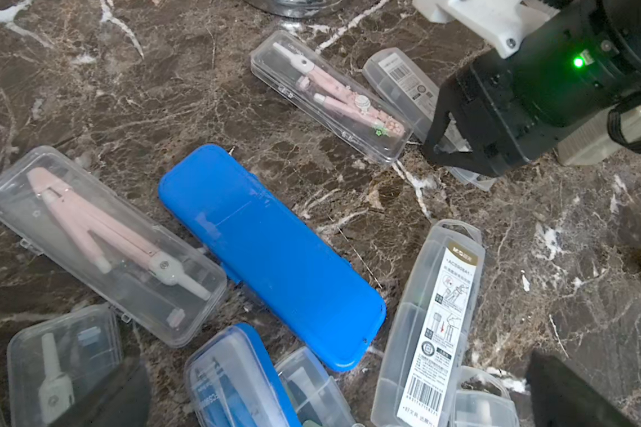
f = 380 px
Looking at the gripper, is the blue case at pixel [268, 254] off to its left or its right?
(1) right
(2) left
(2)
How far to go forward till I'm level with the blue case at pixel [268, 254]?
(1) 11.9 centimeters
(2) 39.3 centimeters
(3) 17.7 centimeters
(4) 26.4 centimeters
(1)
